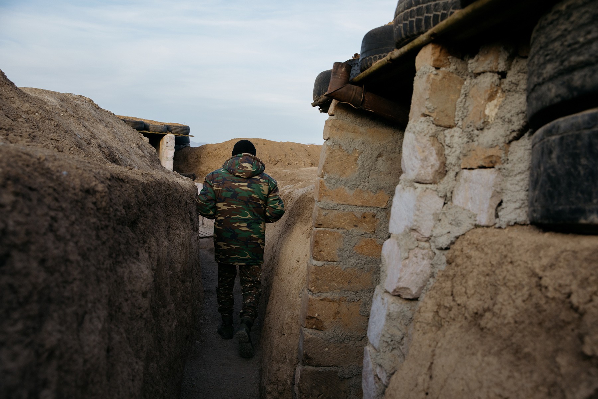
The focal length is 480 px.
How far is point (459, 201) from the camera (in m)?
2.08
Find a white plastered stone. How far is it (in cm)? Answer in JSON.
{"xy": [479, 193], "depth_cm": 199.3}
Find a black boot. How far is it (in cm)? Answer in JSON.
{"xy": [245, 338], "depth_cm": 362.9}
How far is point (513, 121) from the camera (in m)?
1.94
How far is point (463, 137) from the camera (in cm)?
213.6
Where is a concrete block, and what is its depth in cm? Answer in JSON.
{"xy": [350, 196], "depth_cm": 288.3}
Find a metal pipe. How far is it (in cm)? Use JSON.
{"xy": [362, 96], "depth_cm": 273.3}
